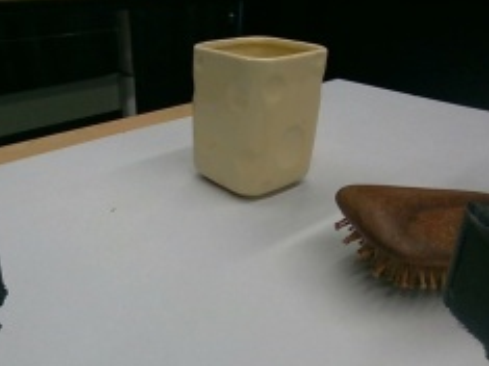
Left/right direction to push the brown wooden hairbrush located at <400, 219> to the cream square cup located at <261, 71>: left.
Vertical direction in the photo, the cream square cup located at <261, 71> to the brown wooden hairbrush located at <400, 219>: down.
